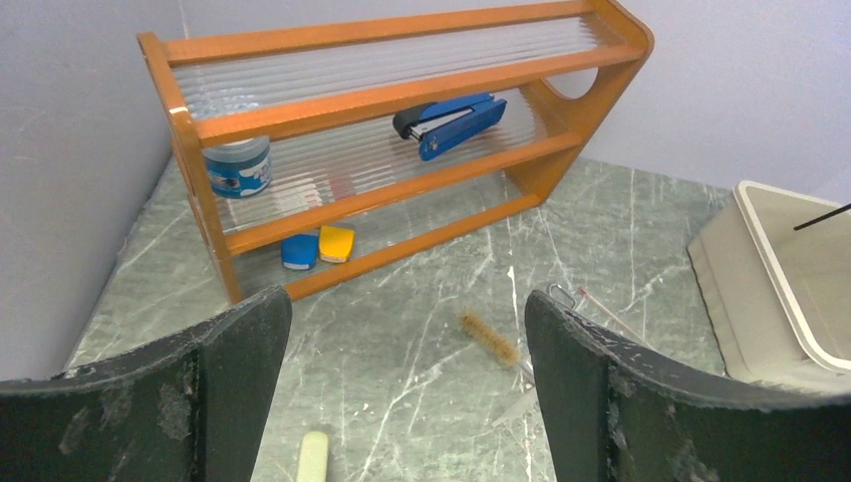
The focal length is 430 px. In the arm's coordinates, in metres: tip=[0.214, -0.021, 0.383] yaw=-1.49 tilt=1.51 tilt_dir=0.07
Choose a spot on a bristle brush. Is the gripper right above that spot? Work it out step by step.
Bristle brush: pixel (489, 336)
Going straight down, the gripper lands at: (332, 464)
Error right in the image ≈ 0.174 m
Error up in the image ≈ 0.150 m
Image right, in the arm's axes = (cos(yaw), sin(yaw)) = (cos(-1.49), sin(-1.49)) = (0.081, -0.997)
Image up, in the arm's axes = (-sin(yaw), cos(yaw)) = (0.997, 0.081)
Move = error right × image right + error up × image up = 0.174 × (0.081, -0.997) + 0.150 × (0.997, 0.081) = (0.164, -0.161) m
Goal = tip + move = (0.214, -0.021) + (0.164, -0.161) = (0.378, -0.182) m
Distance to move = √(0.164² + (-0.161)²) = 0.230 m
Lined up (within 0.02 m)? 0.230 ≥ 0.02, so no
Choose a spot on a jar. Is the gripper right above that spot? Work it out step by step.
Jar: pixel (237, 165)
Going straight down, the gripper lands at: (332, 464)
Error right in the image ≈ -0.126 m
Error up in the image ≈ 0.208 m
Image right, in the arm's axes = (cos(yaw), sin(yaw)) = (cos(-1.49), sin(-1.49)) = (0.081, -0.997)
Image up, in the arm's axes = (-sin(yaw), cos(yaw)) = (0.997, 0.081)
Move = error right × image right + error up × image up = -0.126 × (0.081, -0.997) + 0.208 × (0.997, 0.081) = (0.197, 0.142) m
Goal = tip + move = (0.214, -0.021) + (0.197, 0.142) = (0.411, 0.121) m
Distance to move = √(0.197² + 0.142²) = 0.243 m
Lined up (within 0.02 m)? 0.243 ≥ 0.02, so no
